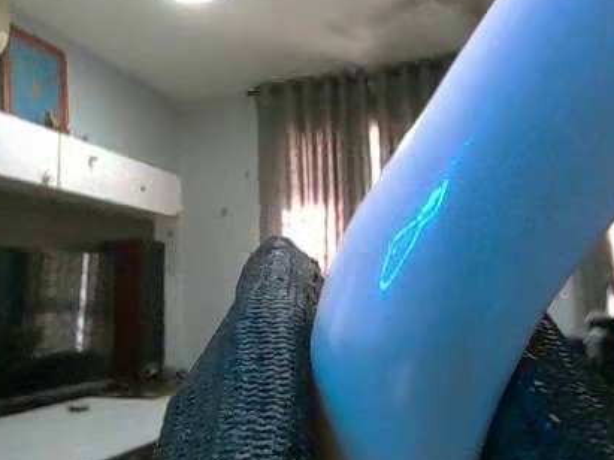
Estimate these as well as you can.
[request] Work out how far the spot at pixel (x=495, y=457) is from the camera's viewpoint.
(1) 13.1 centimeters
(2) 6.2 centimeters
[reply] 2
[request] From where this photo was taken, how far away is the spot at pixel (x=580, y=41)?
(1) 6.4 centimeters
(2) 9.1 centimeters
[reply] 1
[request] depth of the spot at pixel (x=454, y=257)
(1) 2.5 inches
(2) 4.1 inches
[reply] 1
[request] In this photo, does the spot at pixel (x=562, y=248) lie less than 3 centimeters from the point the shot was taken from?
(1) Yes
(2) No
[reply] 2
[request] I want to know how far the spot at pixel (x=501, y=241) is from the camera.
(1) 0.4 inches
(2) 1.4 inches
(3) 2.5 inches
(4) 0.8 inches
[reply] 3
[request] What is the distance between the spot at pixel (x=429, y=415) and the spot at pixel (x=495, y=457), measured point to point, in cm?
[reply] 0.8 centimeters
